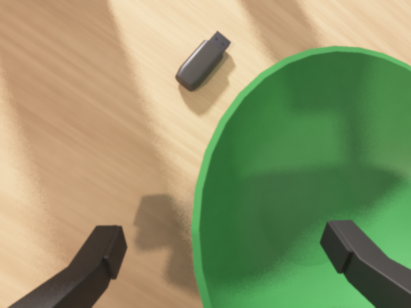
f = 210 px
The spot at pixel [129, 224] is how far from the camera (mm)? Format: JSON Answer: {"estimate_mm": 119}
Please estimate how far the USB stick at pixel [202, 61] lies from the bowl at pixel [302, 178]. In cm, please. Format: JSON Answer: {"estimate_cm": 10.0}
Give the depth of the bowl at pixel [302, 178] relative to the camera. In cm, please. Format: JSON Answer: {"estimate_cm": 14.1}
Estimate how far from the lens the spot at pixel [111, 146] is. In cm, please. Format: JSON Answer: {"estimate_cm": 12.3}
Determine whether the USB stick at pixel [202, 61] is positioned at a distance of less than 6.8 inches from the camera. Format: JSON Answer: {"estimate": true}
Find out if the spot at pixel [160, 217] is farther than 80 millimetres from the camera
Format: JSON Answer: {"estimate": true}
